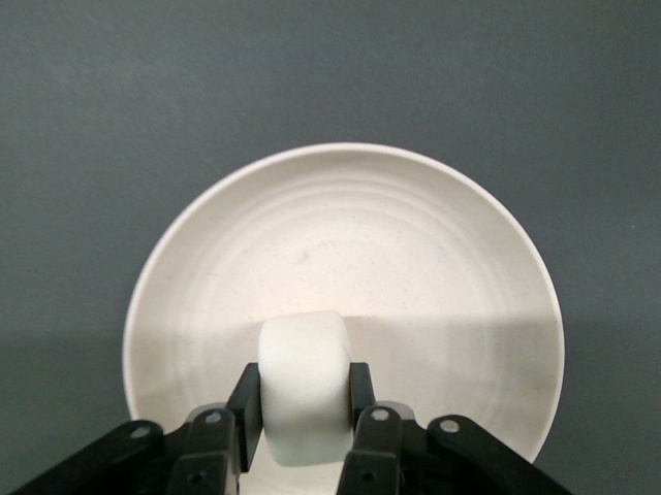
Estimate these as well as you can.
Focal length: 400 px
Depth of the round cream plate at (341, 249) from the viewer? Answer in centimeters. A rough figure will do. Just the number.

20

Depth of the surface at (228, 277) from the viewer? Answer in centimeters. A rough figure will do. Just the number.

19

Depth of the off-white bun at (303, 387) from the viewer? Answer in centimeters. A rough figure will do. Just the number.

14

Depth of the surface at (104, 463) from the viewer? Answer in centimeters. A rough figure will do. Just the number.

10

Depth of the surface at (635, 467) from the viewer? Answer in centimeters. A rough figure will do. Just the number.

22

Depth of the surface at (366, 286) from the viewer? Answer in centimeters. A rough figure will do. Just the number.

20

